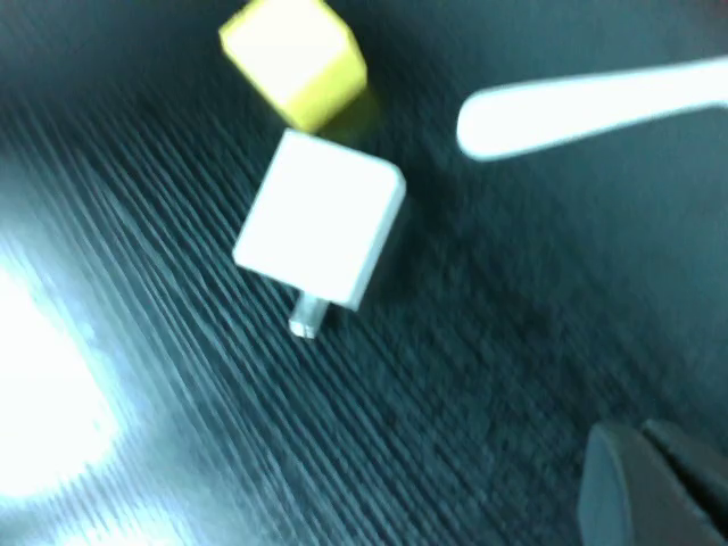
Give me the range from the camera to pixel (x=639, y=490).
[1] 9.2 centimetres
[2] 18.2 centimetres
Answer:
1
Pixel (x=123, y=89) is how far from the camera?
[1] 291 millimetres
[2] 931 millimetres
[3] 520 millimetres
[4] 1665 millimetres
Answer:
1
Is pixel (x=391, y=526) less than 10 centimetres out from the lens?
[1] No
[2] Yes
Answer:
1
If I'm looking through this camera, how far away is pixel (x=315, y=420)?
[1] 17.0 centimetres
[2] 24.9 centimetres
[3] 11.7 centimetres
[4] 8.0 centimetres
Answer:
2
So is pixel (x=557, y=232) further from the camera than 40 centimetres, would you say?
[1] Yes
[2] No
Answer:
2
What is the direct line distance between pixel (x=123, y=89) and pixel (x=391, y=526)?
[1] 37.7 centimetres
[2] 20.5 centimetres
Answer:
2
